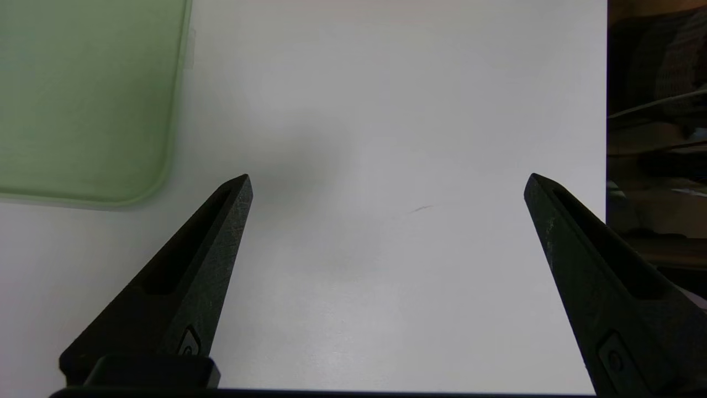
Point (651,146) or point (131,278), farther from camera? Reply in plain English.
It would be point (651,146).
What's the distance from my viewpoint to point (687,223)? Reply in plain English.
Roughly 56.8 inches from the viewpoint.
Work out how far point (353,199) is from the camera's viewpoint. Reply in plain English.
11.7 inches.
